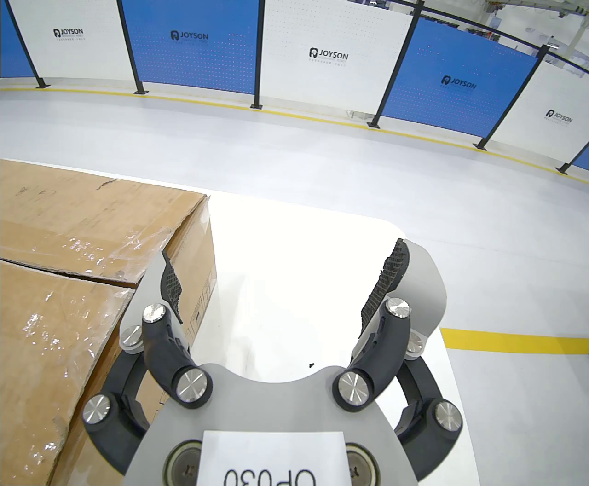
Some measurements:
<question>Is the spot at (149, 3) or is the spot at (110, 153) the farther one from the camera?
A: the spot at (110, 153)
B: the spot at (149, 3)</question>
<answer>B</answer>
<question>The spot at (99, 139) and the spot at (286, 120): which one is nearer to the camera?
A: the spot at (286, 120)
B: the spot at (99, 139)</question>
<answer>B</answer>
<question>What's the z-distance of the spot at (274, 310) from the camera?
A: 1.0 feet
B: 1.5 feet
C: 0.5 feet
D: 0.7 feet</question>
<answer>A</answer>
<question>Could you tell me how far apart the spot at (99, 139) and the spot at (274, 310) really are?
A: 4.0 feet
B: 7.3 feet
C: 13.3 feet</question>
<answer>B</answer>
<question>Camera distance of the spot at (293, 202)?
A: 9.8 feet
B: 4.9 feet</question>
<answer>B</answer>
<question>Find the distance between the spot at (286, 120) and the spot at (110, 153).
A: 5.4 feet
B: 2.3 feet
C: 3.5 feet</question>
<answer>A</answer>
